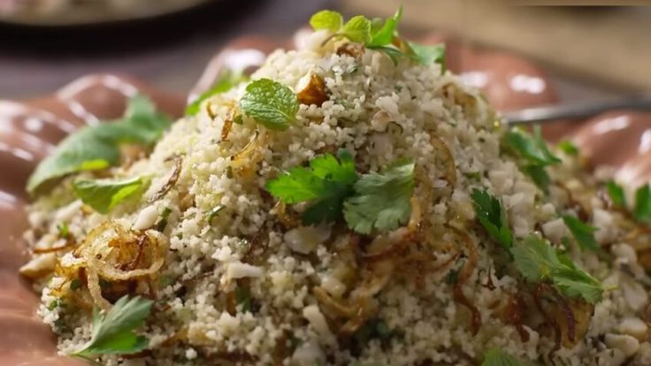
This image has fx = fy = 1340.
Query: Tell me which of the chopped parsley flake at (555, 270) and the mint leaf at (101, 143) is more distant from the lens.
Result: The mint leaf is farther.
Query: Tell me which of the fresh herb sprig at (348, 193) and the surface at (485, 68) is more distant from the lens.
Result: The surface at (485, 68) is farther.
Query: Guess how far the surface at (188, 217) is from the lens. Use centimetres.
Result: It's roughly 40 cm from the lens.
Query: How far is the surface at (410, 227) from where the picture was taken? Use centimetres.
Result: I'd say 38 cm.
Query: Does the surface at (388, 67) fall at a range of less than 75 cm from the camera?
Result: Yes.
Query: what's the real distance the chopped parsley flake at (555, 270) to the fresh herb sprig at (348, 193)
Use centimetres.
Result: approx 7 cm
